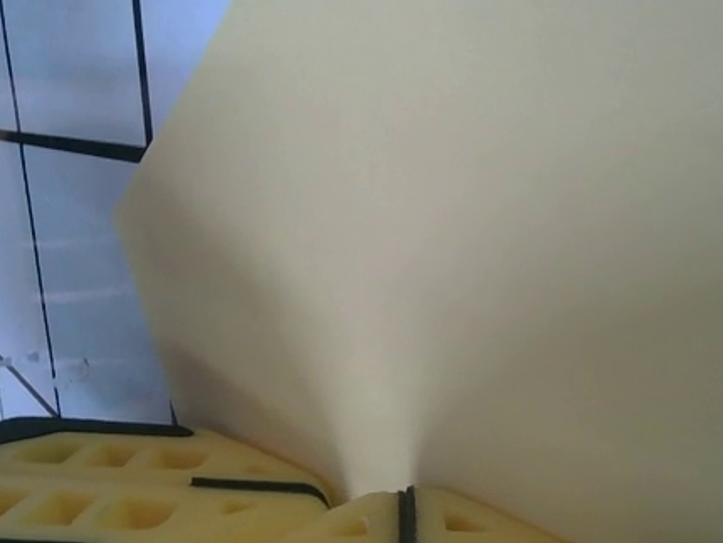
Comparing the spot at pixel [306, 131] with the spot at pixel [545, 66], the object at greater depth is the spot at pixel [306, 131].
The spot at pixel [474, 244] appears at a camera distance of 80 millimeters.
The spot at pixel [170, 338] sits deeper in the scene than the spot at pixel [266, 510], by 52 millimeters.
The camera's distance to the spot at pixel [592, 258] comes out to 68 millimeters.
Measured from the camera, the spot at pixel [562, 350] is 73 millimeters away.
